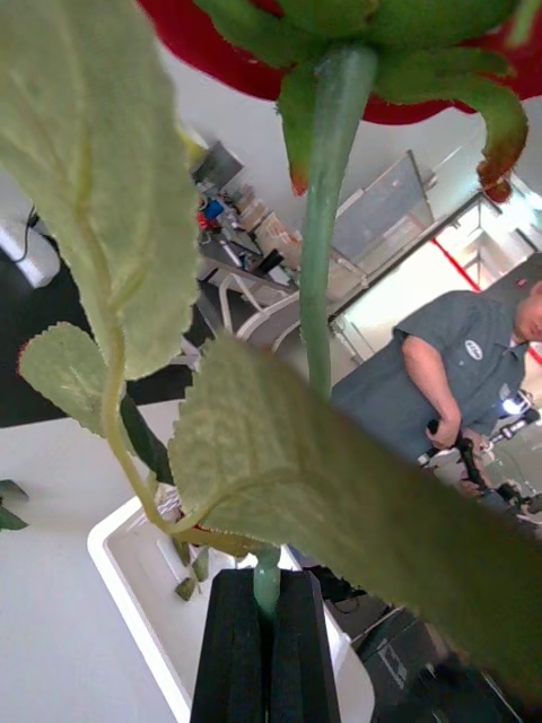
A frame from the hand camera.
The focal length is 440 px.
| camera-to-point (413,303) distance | 5.62 meters. |
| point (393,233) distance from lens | 4.71 meters. |
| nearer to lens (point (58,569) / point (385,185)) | Point (58,569). |
